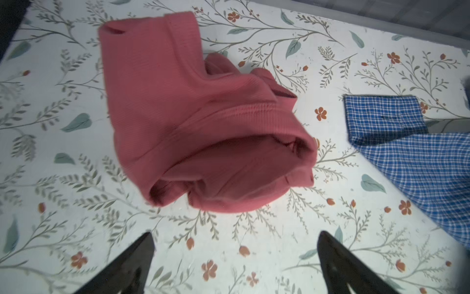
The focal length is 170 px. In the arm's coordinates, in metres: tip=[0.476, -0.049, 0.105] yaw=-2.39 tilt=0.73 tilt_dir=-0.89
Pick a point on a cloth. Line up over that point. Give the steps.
Cloth: at (211, 137)
Going straight down, the gripper lands at: (228, 219)
Error right in the picture ≈ -0.014 m
Error up in the picture ≈ 0.061 m
Picture right, in the arm's axes = (cos(yaw), sin(yaw)) = (cos(-2.39), sin(-2.39)) = (-0.731, -0.683)
Picture up, in the arm's axes = (-sin(yaw), cos(yaw)) = (0.683, -0.731)
Move = error right * picture right + error up * picture up = -0.014 * (-0.731, -0.683) + 0.061 * (0.683, -0.731) = (0.052, -0.035) m
Target = tip + move = (0.476, -0.049) + (0.052, -0.035) = (0.528, -0.084) m
Length of the move = sqrt(0.052^2 + (-0.035)^2) = 0.063 m
Lined up already (within 0.02 m)? 0.063 >= 0.02, so no
